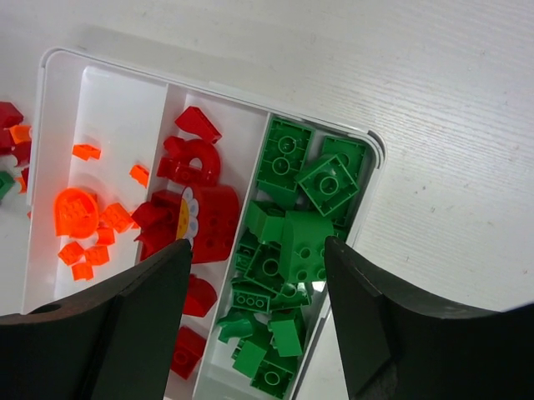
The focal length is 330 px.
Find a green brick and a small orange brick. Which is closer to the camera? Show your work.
Green brick: at (325, 181), depth: about 22.9 cm
Small orange brick: at (71, 253), depth: about 31.3 cm
Compare the depths: 22.9 < 31.3
Closer: green brick
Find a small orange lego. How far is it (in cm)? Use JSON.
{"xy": [86, 152], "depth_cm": 28.7}
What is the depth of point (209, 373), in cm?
31.8
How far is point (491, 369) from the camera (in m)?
0.04
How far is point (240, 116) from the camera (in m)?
0.26
